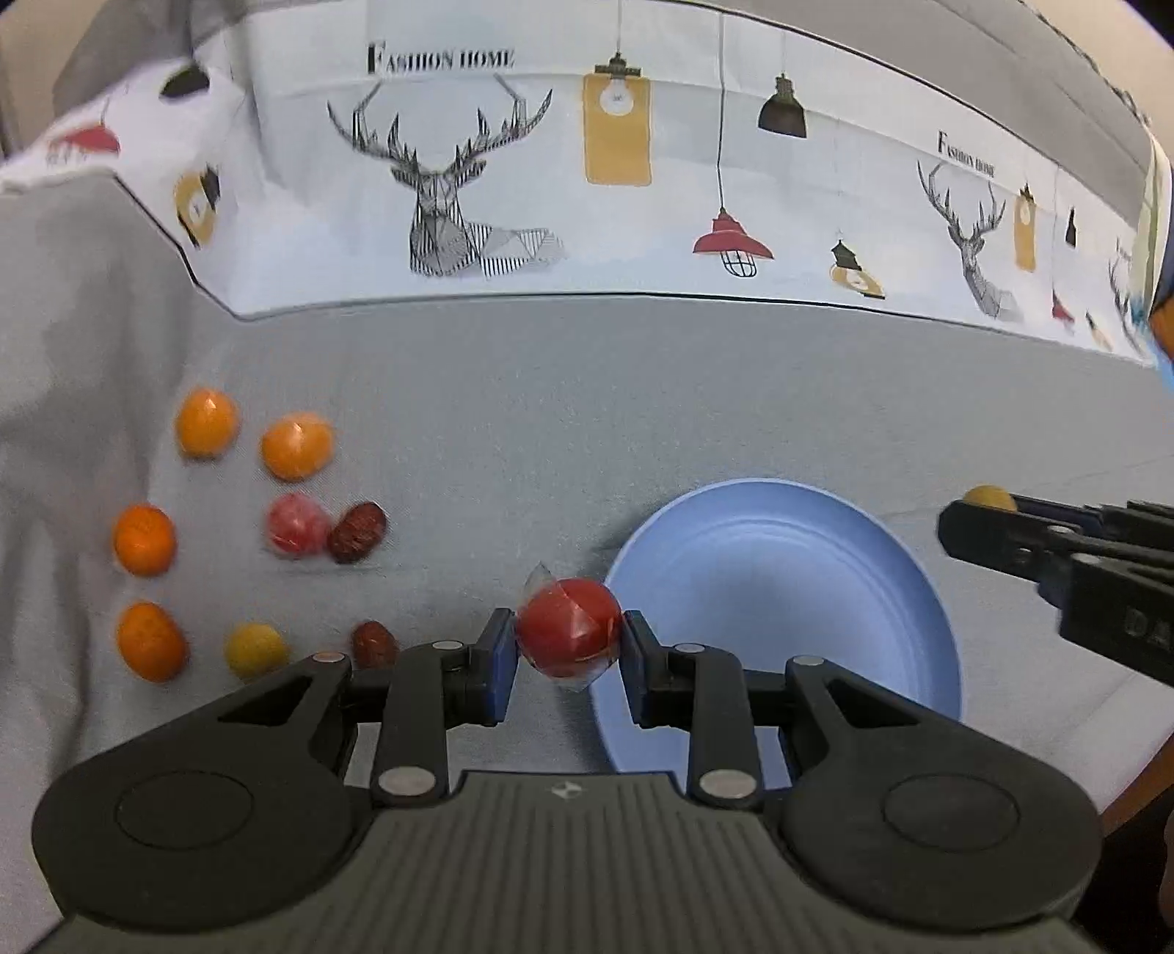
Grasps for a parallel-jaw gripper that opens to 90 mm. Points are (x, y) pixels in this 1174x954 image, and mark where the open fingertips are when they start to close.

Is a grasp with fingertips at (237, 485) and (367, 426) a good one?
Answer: Yes

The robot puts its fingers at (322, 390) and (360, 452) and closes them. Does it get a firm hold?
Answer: No

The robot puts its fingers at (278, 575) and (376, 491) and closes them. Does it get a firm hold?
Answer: Yes

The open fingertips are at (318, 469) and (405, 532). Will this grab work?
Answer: No

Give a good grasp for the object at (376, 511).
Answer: [[324, 582], [337, 496]]

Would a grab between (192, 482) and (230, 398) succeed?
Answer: Yes

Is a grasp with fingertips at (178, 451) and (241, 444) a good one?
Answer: Yes

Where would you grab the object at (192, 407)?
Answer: [[185, 474], [236, 402]]

